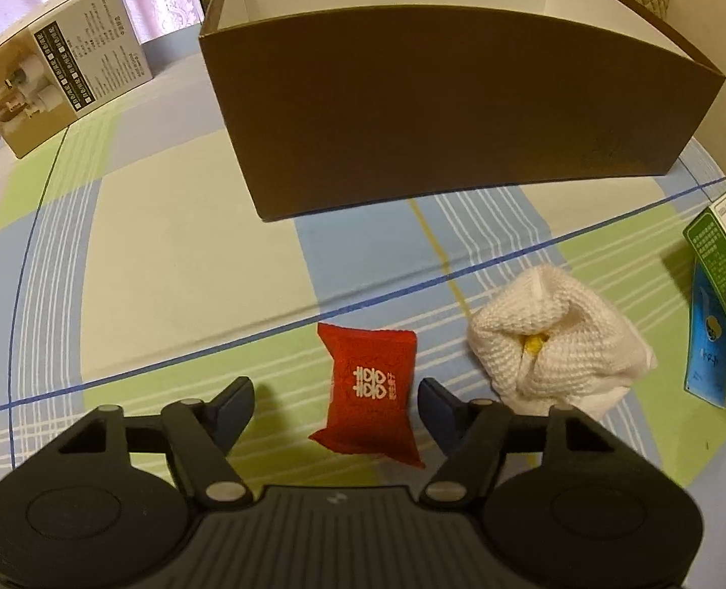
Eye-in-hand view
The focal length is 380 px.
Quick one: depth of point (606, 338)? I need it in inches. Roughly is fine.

5 in.

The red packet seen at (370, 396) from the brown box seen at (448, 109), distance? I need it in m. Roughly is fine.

0.14 m.

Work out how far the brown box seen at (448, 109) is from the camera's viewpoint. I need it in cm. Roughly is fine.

16 cm.

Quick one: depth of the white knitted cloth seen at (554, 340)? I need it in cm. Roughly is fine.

13 cm.

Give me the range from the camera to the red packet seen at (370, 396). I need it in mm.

145 mm.

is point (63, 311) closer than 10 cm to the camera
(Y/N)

N.

